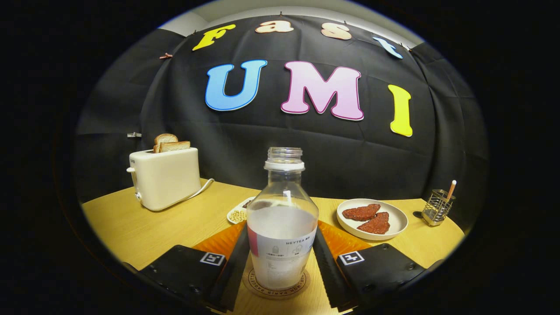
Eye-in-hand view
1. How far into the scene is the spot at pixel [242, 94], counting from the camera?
roughly 546 mm
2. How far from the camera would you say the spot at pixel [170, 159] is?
roughly 281 mm
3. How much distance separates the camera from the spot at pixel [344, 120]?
roughly 514 mm
